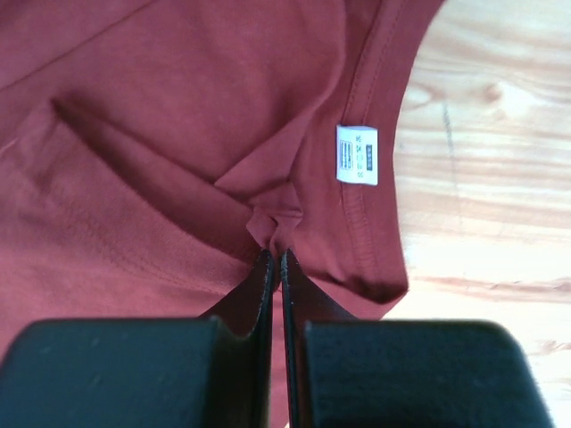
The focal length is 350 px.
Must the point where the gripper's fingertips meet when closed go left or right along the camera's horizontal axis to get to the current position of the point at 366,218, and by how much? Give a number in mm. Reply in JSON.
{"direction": "right", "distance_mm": 45}

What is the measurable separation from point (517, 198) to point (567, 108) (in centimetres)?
5.1

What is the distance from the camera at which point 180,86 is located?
14.6 cm

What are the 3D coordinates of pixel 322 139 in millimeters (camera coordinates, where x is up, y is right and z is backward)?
(34, 19, -161)

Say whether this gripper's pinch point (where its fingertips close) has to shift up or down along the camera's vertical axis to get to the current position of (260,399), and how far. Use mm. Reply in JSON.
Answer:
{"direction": "down", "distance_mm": 17}

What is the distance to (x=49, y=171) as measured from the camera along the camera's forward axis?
15.4cm

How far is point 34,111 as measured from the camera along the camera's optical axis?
145 mm

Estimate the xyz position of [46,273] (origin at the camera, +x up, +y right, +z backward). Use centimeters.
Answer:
(-3.1, -11.9, -17.3)

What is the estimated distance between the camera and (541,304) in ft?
0.785

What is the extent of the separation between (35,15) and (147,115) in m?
0.052

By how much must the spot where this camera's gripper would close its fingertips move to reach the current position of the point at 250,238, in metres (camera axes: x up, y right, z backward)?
(0.007, -0.015, -0.027)

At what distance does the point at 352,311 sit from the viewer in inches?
7.92

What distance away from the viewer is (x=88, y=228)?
0.540 feet

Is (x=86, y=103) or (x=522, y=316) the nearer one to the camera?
(x=86, y=103)

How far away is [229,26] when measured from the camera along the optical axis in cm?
13.7

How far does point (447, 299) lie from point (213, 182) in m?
0.167

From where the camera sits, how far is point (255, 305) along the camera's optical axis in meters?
0.088

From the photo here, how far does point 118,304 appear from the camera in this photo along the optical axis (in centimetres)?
18.7

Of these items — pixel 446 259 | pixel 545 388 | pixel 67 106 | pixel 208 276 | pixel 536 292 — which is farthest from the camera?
pixel 545 388

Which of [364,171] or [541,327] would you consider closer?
[364,171]

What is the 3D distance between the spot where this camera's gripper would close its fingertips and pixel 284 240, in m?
0.021

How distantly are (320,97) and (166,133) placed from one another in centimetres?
7.0

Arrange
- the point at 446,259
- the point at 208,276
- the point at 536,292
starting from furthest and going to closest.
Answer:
the point at 536,292 → the point at 446,259 → the point at 208,276

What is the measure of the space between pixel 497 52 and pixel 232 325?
167 mm

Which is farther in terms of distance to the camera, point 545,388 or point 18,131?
point 545,388

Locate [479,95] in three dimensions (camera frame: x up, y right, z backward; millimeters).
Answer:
(56, 95, -164)

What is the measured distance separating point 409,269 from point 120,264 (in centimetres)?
16.1
